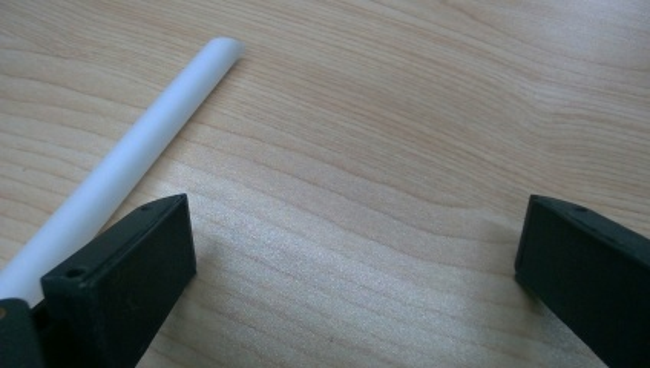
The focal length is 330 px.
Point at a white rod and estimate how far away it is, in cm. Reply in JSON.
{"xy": [82, 215], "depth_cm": 9.1}
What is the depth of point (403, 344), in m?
0.089
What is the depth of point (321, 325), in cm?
9.1
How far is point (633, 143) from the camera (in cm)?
11.4
